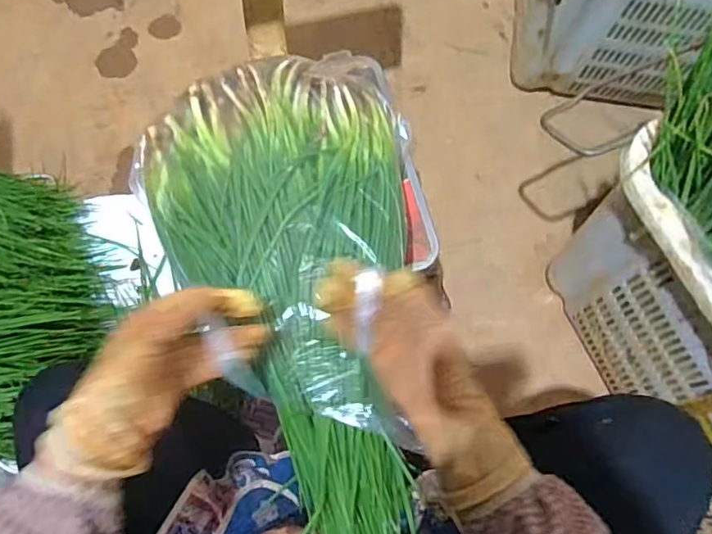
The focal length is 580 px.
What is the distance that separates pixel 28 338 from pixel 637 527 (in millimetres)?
718

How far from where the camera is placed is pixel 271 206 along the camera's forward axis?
0.560 metres

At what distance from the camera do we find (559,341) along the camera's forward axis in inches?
37.85

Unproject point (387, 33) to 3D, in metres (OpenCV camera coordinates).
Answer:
(0.054, -0.440, 1.146)

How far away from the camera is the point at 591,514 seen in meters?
0.412

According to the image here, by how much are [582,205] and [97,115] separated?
0.878 m

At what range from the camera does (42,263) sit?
2.713 feet

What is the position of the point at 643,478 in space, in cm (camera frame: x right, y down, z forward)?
(24.0, 18.0, 50.8)

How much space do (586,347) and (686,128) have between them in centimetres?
42.6

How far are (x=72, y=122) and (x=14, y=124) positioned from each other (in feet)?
0.341

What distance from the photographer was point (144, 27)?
3.696 ft

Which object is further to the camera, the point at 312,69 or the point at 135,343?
the point at 312,69

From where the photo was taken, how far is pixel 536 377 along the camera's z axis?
0.957 metres

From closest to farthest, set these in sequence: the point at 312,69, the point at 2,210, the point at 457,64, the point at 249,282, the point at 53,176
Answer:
the point at 249,282
the point at 312,69
the point at 2,210
the point at 53,176
the point at 457,64

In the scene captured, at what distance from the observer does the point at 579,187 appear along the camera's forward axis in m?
1.049

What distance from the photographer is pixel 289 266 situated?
52.3 centimetres

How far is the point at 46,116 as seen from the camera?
102.1 cm

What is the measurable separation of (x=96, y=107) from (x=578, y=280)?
88.7cm

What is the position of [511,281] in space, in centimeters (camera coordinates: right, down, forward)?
(25.3, 2.7, 99.8)

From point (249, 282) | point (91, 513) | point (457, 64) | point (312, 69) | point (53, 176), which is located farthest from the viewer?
point (457, 64)

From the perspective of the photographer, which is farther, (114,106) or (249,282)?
(114,106)

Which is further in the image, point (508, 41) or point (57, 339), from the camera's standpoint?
point (508, 41)

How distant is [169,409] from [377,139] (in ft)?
1.325
